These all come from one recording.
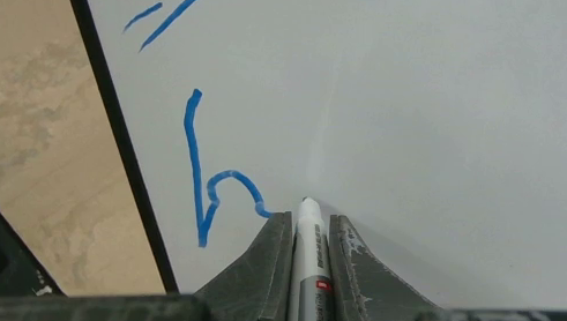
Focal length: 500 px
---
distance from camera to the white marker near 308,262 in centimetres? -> 11.5 centimetres.
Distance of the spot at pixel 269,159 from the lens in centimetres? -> 17.6 centimetres.
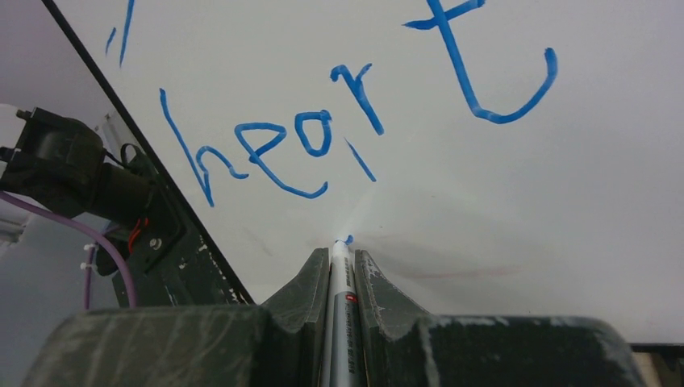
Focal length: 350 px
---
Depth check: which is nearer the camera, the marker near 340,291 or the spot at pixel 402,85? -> The marker near 340,291.
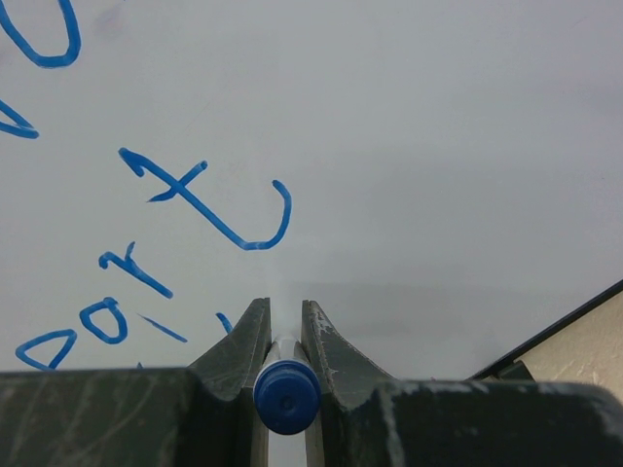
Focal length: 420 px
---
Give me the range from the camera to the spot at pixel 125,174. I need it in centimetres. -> 15.5 centimetres.
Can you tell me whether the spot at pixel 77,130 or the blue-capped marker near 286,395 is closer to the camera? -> The blue-capped marker near 286,395.
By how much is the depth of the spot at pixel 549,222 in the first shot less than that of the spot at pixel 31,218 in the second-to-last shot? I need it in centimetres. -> 45.1 centimetres.
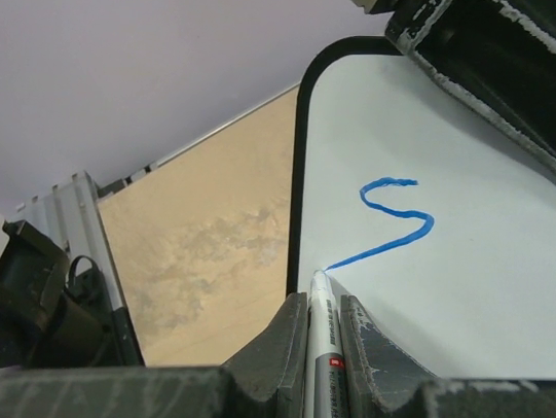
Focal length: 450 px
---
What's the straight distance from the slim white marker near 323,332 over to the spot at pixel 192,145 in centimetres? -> 55.7 centimetres.
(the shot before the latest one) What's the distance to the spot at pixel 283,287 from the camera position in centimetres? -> 18.3 centimetres.
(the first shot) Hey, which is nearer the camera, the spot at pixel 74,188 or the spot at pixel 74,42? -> The spot at pixel 74,188.
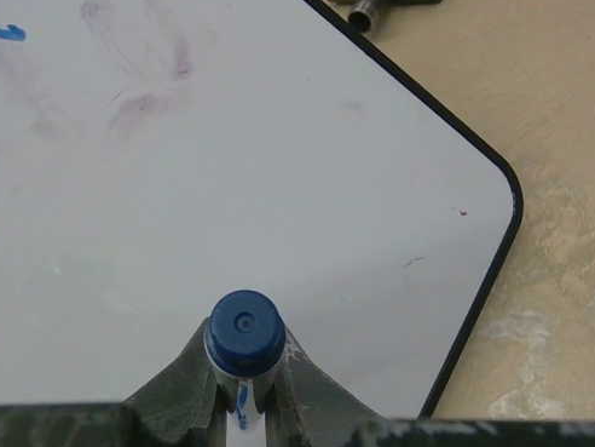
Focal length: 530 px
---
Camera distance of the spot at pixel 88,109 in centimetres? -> 18.9 centimetres.
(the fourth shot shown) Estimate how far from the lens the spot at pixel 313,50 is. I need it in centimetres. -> 68.5 centimetres.
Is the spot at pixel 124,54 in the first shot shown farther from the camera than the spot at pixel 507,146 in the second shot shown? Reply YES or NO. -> YES.
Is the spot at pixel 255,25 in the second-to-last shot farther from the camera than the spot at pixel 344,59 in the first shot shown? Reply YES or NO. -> YES.
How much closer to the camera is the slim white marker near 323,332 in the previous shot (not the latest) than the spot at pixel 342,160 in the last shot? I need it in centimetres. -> 12.0 centimetres.
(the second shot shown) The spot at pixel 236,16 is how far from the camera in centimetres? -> 14.1 centimetres.
